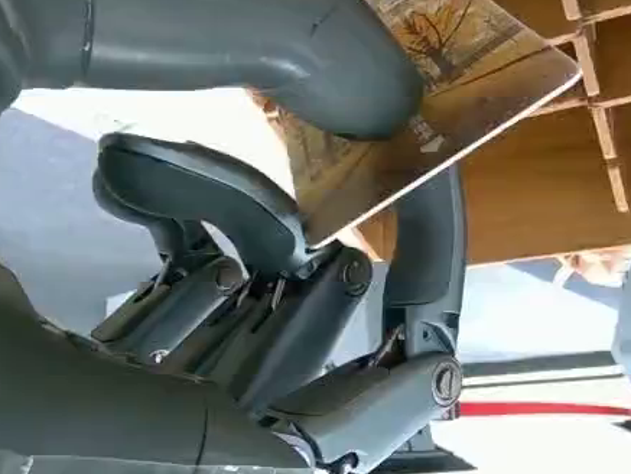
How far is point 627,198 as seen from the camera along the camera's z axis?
206mm

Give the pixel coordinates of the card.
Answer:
(425,90)

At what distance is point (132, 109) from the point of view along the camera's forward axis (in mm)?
369

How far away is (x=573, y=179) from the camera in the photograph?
0.738 feet

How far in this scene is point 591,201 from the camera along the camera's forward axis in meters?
0.219

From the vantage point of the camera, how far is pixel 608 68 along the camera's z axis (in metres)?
0.175

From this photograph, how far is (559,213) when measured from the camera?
0.739ft
